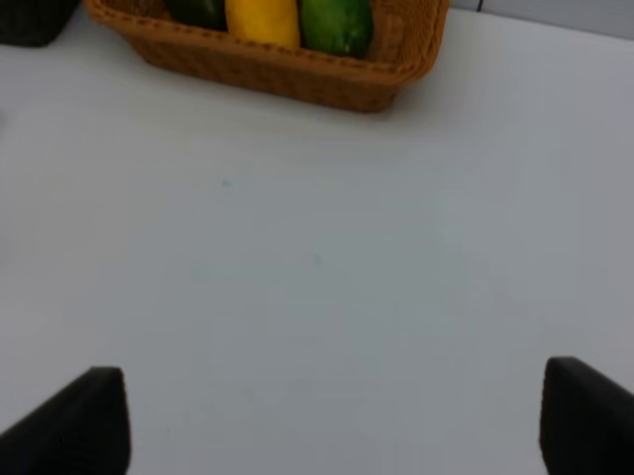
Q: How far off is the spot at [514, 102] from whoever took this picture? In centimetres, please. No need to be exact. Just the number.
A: 55
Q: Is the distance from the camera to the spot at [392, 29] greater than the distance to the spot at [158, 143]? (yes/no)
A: yes
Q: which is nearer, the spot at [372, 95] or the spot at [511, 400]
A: spot at [511, 400]
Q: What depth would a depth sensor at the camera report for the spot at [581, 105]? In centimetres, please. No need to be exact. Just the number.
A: 55
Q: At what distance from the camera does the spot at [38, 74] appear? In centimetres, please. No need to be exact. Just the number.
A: 56
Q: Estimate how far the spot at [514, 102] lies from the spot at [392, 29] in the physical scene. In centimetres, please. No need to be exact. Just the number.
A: 14
